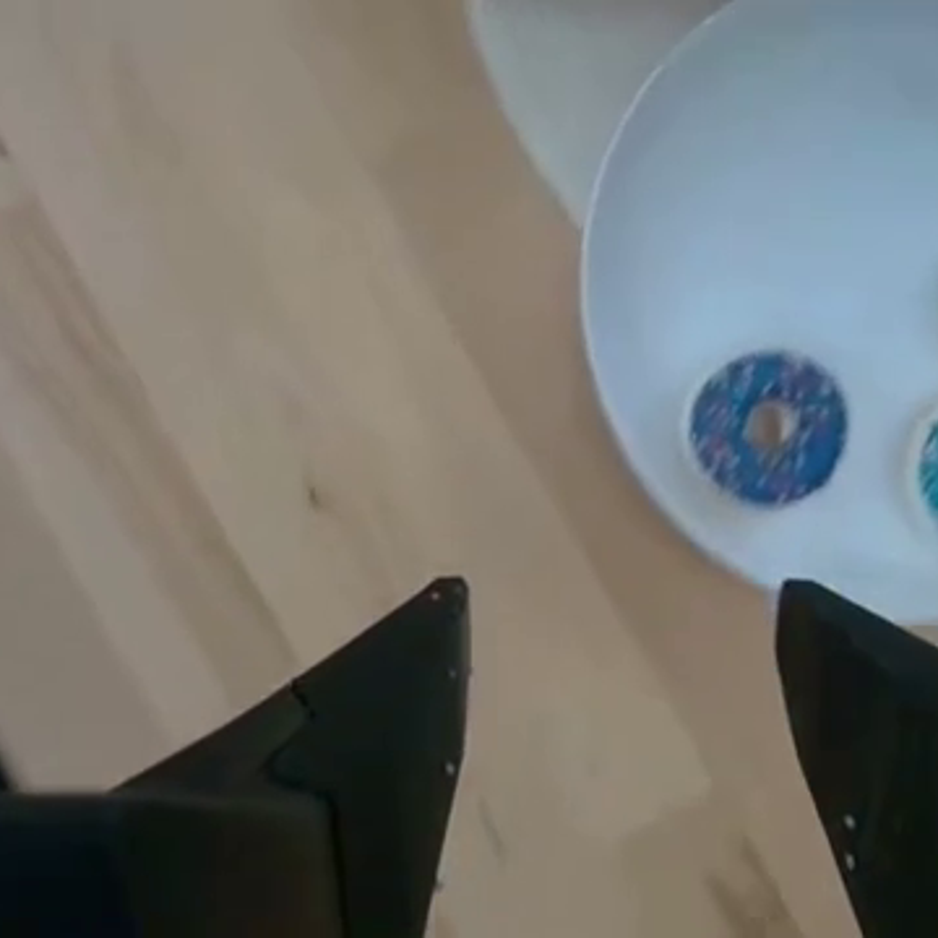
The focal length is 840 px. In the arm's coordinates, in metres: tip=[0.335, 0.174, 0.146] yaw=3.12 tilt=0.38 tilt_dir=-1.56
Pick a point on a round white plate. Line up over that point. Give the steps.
Round white plate: at (871, 157)
Spot straight below the gripper: (599, 536)
Gap right in the picture: about 0.085 m
Gap up in the picture: about 0.120 m
Picture right, in the arm's axes = (cos(yaw), sin(yaw)) = (cos(3.12), sin(3.12)) = (-1.000, 0.022)
Picture up, in the arm's axes = (-sin(yaw), cos(yaw)) = (-0.022, -1.000)
Move = gap right * picture right + gap up * picture up = 0.085 * (-1.000, 0.022) + 0.120 * (-0.022, -1.000) = (-0.088, -0.118) m
Goal = tip + move = (0.335, 0.174) + (-0.088, -0.118) = (0.247, 0.056) m
Distance to move = sqrt((-0.088)^2 + (-0.118)^2) = 0.147 m
Already lined up (within 0.02 m)? 0.147 >= 0.02, so no
